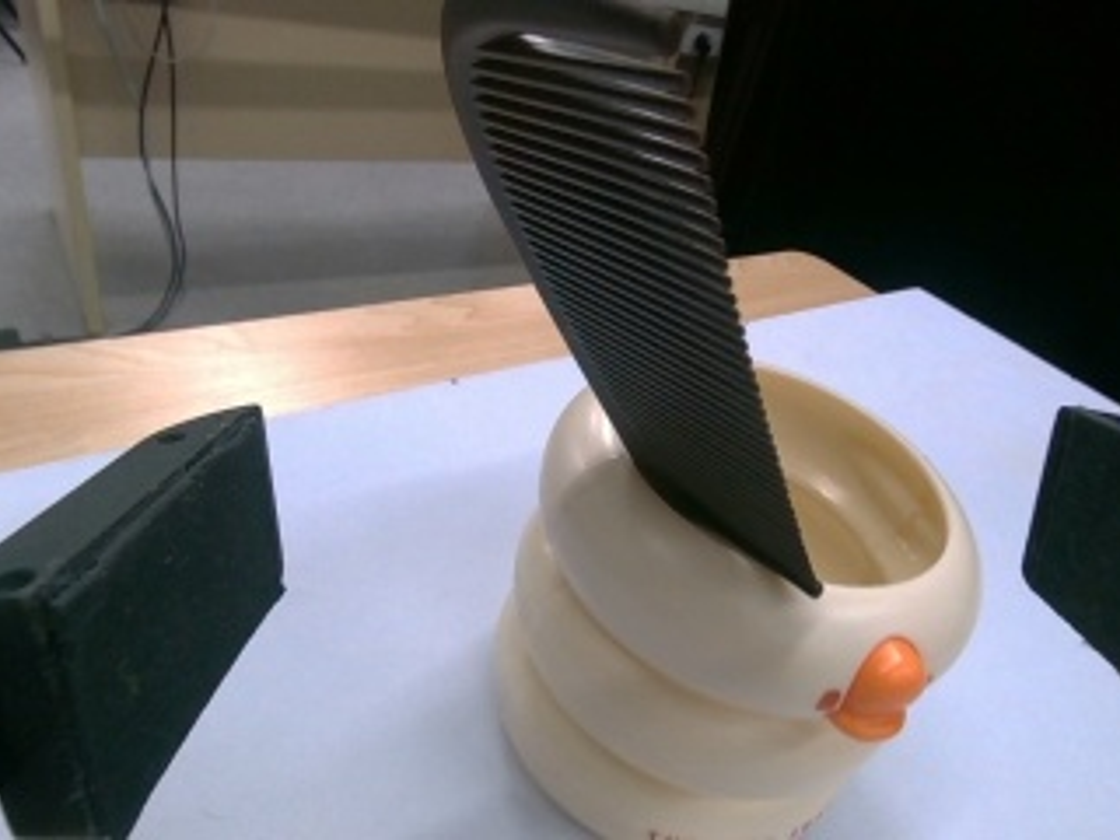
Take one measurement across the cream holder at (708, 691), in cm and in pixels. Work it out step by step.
Actual size ≈ 10.6 cm
Edge pixels: (509, 603), (978, 603)
Apparent size = 978 - 509 = 469 px
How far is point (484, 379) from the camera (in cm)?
35.2
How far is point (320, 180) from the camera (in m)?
2.173
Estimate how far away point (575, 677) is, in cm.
17.2
